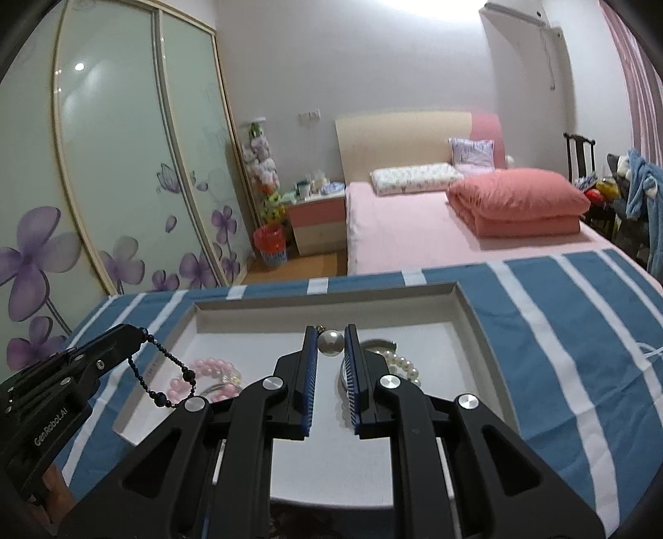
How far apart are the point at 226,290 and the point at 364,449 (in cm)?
31.8

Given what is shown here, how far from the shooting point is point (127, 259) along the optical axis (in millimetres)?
867

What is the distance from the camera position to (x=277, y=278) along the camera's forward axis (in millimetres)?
1857

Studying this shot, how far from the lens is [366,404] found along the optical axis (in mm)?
71

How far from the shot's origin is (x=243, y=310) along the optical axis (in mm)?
295

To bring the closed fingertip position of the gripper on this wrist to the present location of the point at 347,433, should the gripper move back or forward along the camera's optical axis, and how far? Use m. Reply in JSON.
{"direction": "forward", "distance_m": 0.036}

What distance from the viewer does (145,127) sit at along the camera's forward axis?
3.045 ft

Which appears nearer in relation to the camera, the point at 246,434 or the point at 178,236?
the point at 246,434

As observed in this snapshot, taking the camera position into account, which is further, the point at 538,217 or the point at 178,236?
the point at 178,236

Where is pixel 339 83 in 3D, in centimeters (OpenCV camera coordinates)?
(6.4, -149.3, 167.1)

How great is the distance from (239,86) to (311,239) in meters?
1.515

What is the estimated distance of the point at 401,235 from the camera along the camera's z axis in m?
1.136

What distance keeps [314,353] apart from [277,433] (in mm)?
39

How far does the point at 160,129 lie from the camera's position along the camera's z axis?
105.4 cm

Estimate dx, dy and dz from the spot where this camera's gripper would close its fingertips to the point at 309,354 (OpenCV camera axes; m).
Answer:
(-0.010, -0.004, -0.034)

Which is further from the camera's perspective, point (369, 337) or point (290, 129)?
point (290, 129)

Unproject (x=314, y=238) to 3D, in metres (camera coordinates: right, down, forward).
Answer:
(-0.129, -0.243, 1.997)

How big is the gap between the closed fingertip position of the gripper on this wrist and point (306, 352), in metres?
0.035

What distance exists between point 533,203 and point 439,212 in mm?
546

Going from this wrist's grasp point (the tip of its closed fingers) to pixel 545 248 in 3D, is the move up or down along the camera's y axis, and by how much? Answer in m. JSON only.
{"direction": "up", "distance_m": 0.126}

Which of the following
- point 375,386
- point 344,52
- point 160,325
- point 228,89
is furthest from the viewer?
point 228,89

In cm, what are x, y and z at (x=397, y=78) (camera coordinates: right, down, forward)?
(53.5, -154.1, 160.3)

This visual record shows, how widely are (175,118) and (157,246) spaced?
0.785m

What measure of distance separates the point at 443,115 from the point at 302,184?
1316 millimetres

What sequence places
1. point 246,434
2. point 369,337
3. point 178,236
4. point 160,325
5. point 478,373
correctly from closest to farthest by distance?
point 246,434, point 478,373, point 369,337, point 160,325, point 178,236

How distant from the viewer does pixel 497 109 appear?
1.583 m

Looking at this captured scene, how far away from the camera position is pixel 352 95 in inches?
67.50
